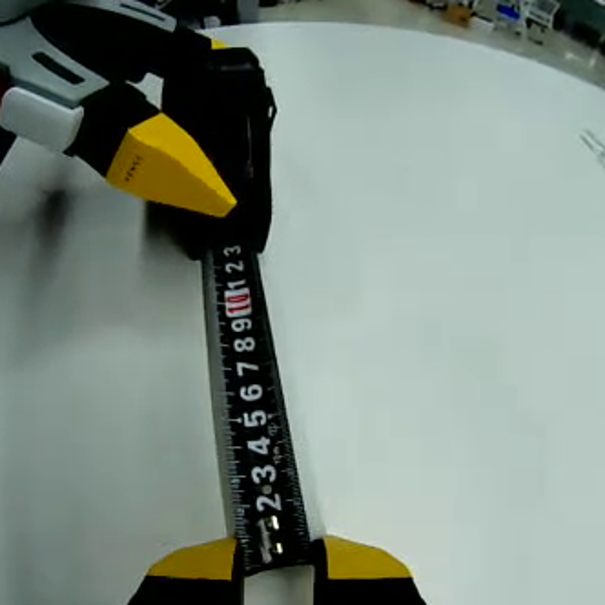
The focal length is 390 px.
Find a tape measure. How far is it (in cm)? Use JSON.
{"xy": [252, 429], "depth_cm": 12.1}
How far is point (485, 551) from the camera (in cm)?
11.4
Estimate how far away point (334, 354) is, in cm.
15.0
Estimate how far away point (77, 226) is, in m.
0.19
